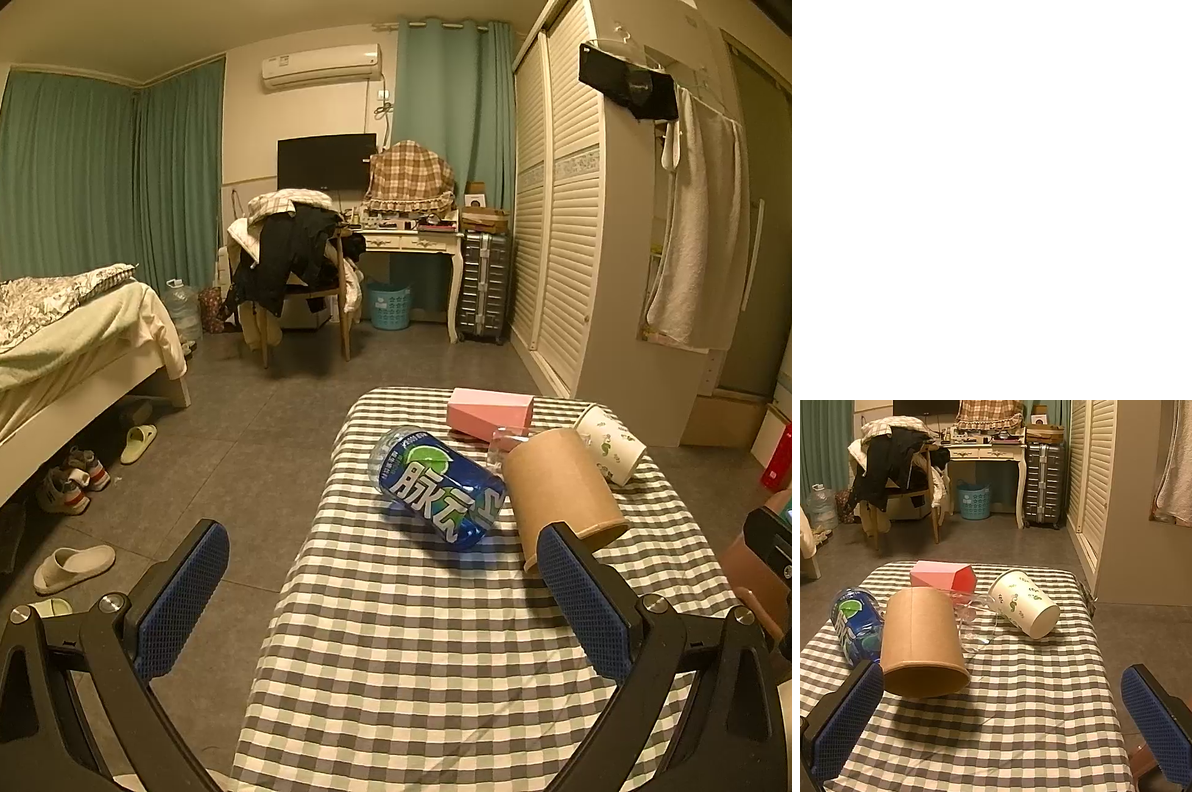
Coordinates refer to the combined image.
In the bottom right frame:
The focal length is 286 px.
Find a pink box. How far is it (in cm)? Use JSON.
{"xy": [943, 575], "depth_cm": 41.2}
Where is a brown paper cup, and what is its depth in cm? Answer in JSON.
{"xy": [923, 641], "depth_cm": 23.5}
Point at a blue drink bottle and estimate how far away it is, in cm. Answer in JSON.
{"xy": [856, 622], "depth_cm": 28.4}
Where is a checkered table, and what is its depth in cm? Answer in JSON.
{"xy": [995, 757], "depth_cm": 21.9}
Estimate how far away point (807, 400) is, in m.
2.330
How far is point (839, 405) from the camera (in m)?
2.401
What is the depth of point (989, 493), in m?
2.533
